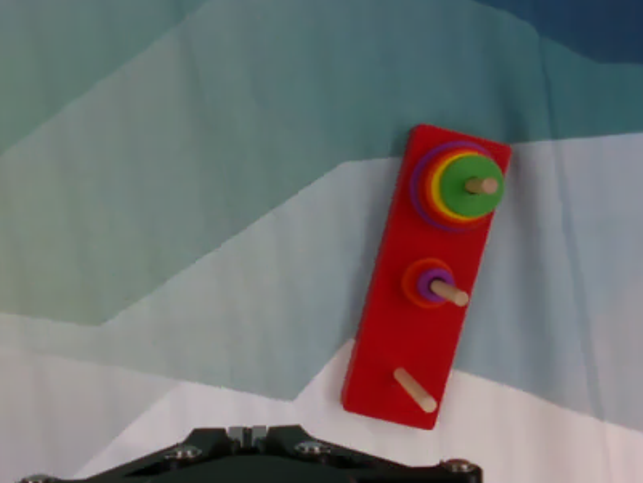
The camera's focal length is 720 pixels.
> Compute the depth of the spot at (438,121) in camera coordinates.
~17.7 inches
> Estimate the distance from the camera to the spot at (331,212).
~17.4 inches
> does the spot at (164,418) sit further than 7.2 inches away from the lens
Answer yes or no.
Yes
